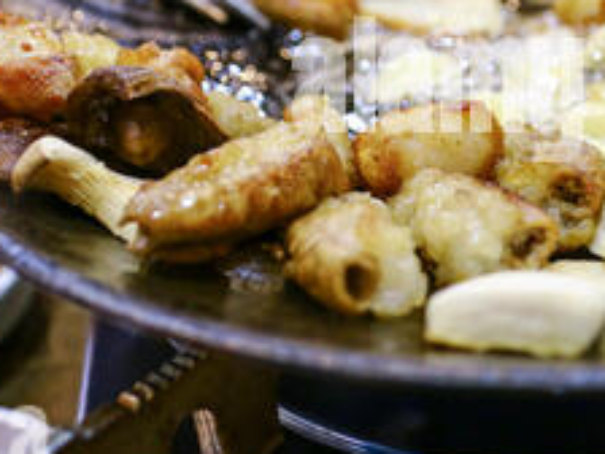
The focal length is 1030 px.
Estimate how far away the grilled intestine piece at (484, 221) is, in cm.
24.3
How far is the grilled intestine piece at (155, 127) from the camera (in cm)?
27.0
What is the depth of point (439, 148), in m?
0.271
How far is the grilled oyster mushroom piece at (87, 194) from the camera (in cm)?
25.6
